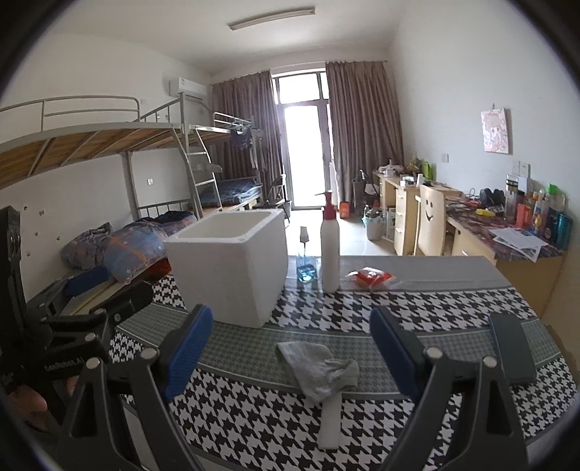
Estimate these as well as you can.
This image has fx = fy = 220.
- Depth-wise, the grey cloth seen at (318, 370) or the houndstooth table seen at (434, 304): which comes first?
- the grey cloth
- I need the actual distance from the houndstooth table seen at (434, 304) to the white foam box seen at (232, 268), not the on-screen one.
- 1.2 ft
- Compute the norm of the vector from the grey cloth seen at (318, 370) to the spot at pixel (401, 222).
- 6.1 ft
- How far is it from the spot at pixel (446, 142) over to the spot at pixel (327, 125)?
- 7.6 ft
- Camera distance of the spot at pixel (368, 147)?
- 10.8 ft
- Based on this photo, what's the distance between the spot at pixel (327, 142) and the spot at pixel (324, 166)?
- 1.4 ft
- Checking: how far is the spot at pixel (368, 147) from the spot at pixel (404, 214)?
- 7.0 ft
